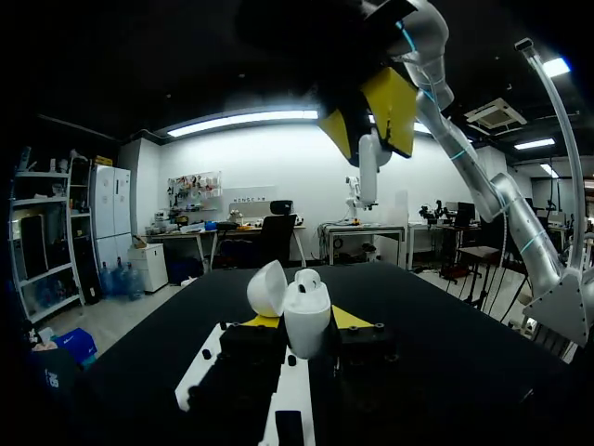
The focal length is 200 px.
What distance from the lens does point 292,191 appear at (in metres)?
3.052

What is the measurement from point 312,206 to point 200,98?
2692mm

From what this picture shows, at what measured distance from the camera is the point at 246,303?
40.6cm

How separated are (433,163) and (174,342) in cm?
423.5

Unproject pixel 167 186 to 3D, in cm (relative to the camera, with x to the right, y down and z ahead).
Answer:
(-270.3, -90.1, 289.8)

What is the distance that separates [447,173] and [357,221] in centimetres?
248.9

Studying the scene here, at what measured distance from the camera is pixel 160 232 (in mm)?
2434

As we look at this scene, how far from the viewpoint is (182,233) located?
2384mm

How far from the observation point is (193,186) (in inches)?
115.36

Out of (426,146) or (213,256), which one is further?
(426,146)

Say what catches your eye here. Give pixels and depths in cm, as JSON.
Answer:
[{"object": "case", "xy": [306, 321], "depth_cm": 8.6}, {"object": "small white earbud", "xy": [368, 169], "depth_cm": 7.6}]

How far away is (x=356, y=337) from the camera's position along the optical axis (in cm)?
7.3

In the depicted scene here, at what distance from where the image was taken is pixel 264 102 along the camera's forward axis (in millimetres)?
2567

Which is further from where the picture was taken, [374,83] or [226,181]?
[226,181]

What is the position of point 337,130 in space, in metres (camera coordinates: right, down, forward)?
(0.015, -0.057, 0.096)

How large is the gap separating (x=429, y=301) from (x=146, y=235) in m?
3.577

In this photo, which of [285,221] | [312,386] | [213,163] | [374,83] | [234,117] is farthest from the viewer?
[213,163]

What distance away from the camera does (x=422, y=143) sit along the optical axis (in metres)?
3.110
